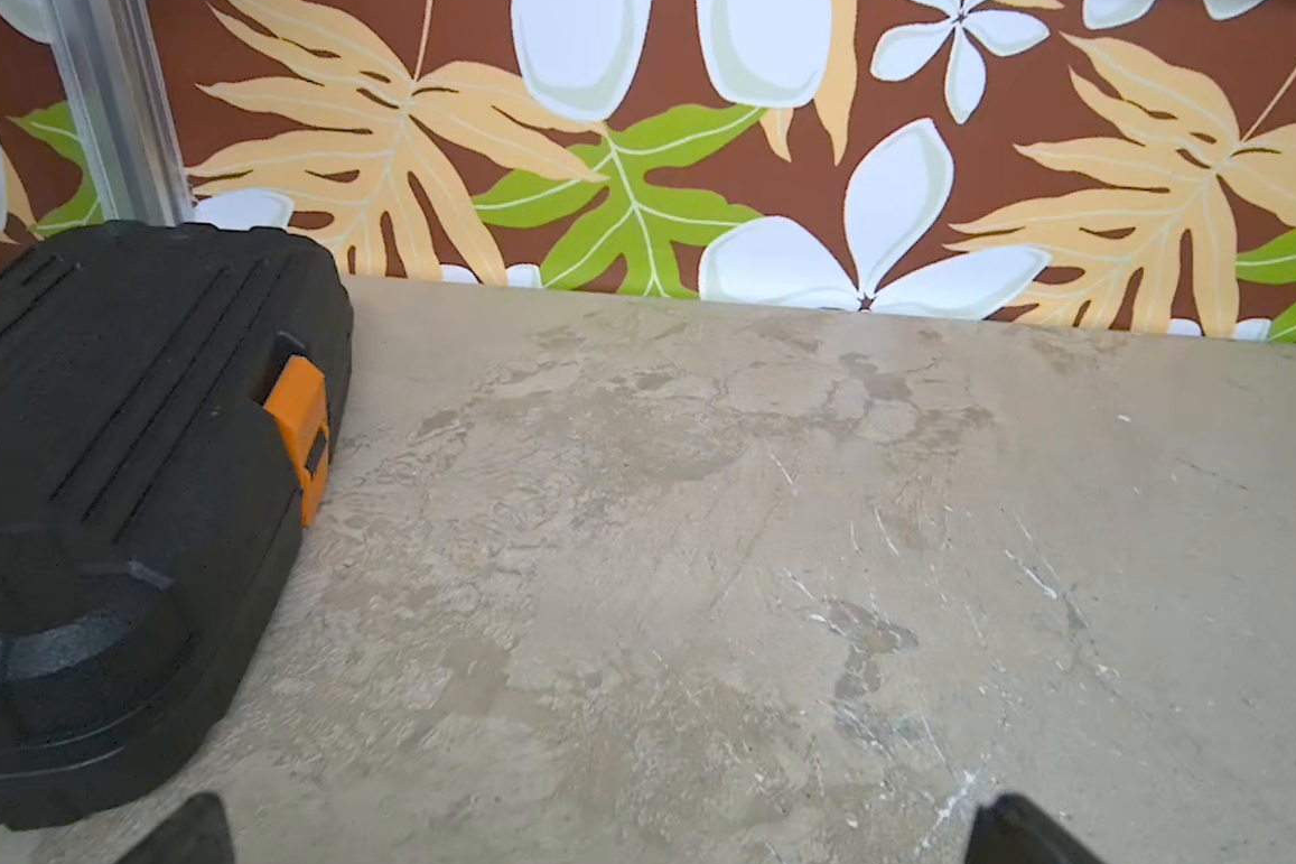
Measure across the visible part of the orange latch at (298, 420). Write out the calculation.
Real span ≈ 6.1 cm
Opposite edges: (290, 356), (311, 524)
Apparent span = √((311 − 290)² + (524 − 356)²) = 169 px
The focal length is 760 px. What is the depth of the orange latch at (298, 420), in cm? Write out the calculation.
Distance from the camera = focal length × real span / apparent span = 760 × 6.1 / 169 = 27.4 cm
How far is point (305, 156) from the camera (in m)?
0.485
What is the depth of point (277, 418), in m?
0.262
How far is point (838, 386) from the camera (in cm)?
40.9
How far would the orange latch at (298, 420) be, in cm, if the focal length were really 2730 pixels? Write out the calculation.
Distance from the camera = focal length × real span / apparent span = 2730 × 6.1 / 169 = 98.5 cm
